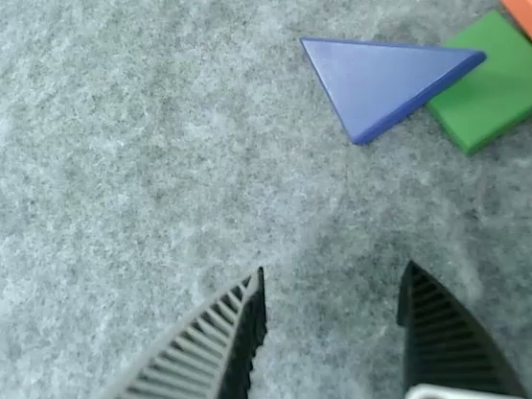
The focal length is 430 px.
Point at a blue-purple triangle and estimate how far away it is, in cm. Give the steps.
Position in the image: (384, 72)
Endpoints: (387, 130), (393, 44)
Apparent size = sqrt((393 - 387)^2 + (130 - 44)^2) = 86 px
Physical size: about 2.8 cm
Distance from the camera = focal length * physical size / apparent size = 430 * 2.8 / 86 = 14.0 cm
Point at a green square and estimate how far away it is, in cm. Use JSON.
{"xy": [499, 90], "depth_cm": 13.7}
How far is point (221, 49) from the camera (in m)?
0.18
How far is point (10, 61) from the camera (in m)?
0.21
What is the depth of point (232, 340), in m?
0.10
